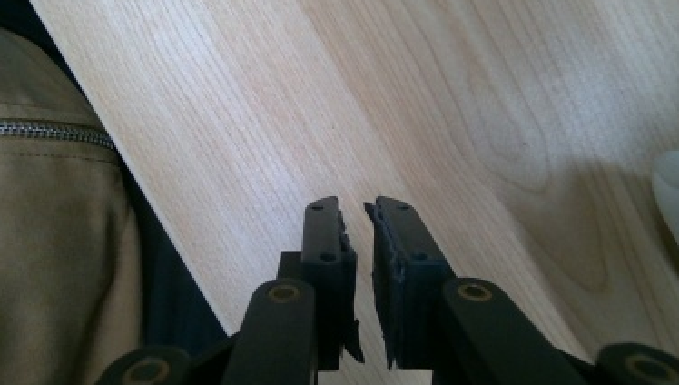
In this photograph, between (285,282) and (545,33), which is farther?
(545,33)

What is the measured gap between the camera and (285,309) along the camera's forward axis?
0.06 m

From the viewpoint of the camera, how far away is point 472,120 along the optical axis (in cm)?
12.7

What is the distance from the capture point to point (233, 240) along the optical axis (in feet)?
0.46

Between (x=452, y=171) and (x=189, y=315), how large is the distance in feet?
0.54

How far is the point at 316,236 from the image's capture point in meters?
0.08

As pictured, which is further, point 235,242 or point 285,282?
point 235,242

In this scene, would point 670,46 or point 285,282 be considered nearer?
point 285,282

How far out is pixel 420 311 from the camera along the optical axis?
0.240ft

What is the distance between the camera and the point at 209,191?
5.49 inches

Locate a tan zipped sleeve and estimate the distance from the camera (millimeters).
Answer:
(22, 209), 163 millimeters

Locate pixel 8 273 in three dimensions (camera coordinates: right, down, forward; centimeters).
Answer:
(-14.0, 3.4, 15.9)

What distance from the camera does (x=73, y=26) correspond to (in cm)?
14.1

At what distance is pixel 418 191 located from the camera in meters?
0.13

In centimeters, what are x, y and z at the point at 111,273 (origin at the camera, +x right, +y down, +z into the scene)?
(-11.8, 4.2, 19.9)

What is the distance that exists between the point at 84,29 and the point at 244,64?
6.3 cm

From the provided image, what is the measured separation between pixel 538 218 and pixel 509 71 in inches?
1.86

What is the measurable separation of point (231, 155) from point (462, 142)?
78 millimetres
